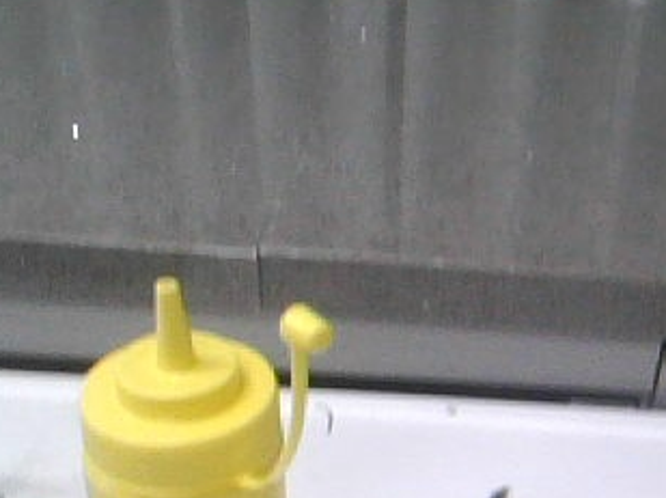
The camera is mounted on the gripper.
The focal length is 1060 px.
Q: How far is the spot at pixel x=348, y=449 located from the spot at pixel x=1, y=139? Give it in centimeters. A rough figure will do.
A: approximately 30 centimeters
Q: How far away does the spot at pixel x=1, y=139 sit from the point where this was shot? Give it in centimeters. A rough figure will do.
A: approximately 70 centimeters
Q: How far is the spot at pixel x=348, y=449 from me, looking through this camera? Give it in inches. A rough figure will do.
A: approximately 22 inches
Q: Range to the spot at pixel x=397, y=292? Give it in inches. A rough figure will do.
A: approximately 23 inches
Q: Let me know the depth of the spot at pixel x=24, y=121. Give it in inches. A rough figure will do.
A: approximately 29 inches
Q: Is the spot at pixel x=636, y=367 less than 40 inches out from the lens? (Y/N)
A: Y
